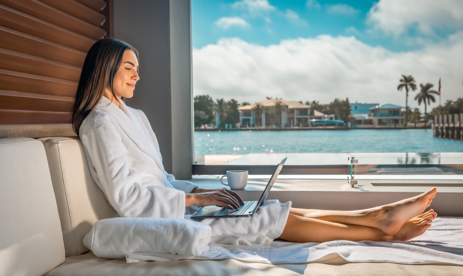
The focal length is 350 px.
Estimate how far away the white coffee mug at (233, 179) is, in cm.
222.3
